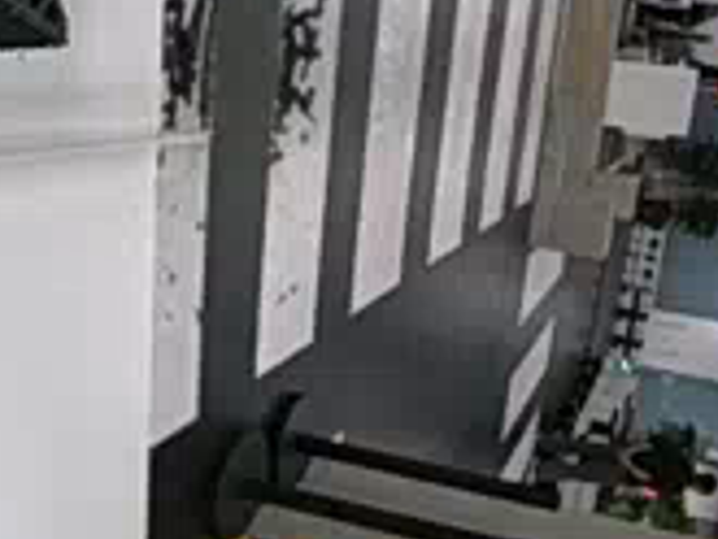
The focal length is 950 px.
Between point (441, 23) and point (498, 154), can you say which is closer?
point (441, 23)

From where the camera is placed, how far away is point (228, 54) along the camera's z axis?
230.4 cm

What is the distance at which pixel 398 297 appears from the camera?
393.2cm

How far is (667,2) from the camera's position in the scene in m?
8.84

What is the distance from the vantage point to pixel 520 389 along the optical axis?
7.54 meters

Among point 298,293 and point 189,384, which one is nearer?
point 189,384

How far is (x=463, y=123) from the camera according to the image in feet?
14.49

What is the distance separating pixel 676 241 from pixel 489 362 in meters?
9.84

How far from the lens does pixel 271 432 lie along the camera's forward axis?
294.0 cm

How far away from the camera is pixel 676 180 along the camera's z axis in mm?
14774

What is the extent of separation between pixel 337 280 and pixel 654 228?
12.70 m

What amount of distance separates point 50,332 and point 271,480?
8.089ft

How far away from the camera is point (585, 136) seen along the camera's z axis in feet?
23.77

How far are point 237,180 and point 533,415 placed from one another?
6537 millimetres

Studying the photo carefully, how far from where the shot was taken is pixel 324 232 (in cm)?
306.2

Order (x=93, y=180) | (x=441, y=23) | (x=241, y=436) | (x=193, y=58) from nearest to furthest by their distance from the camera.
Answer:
1. (x=93, y=180)
2. (x=193, y=58)
3. (x=241, y=436)
4. (x=441, y=23)

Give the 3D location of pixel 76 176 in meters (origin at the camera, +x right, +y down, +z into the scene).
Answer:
(-0.175, -0.057, 0.603)

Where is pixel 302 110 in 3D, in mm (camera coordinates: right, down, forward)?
(-156, -453, 2755)

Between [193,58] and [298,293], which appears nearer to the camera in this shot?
[193,58]

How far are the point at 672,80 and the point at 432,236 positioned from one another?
515.7cm

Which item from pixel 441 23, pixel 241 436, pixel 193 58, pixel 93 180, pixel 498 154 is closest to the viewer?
pixel 93 180

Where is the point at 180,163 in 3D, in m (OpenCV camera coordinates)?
(-0.399, -0.239, 2.186)

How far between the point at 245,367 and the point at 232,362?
0.289 feet
